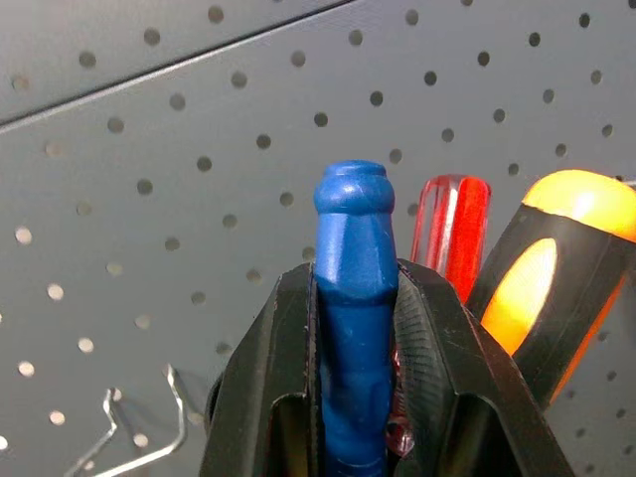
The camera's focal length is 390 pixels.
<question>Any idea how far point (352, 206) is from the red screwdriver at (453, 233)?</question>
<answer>I get 0.032 metres.</answer>
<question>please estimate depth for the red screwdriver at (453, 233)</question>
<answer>I'd estimate 0.102 metres.</answer>
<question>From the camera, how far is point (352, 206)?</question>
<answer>0.088 metres or so.</answer>
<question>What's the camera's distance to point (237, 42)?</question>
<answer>Looks like 0.155 metres.</answer>
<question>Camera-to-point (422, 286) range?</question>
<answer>Maybe 0.082 metres.</answer>
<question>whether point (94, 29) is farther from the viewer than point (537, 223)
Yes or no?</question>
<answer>Yes</answer>
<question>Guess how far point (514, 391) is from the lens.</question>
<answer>Point (514, 391) sits about 0.060 metres away.</answer>
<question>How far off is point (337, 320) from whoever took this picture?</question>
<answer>Close to 0.086 metres.</answer>
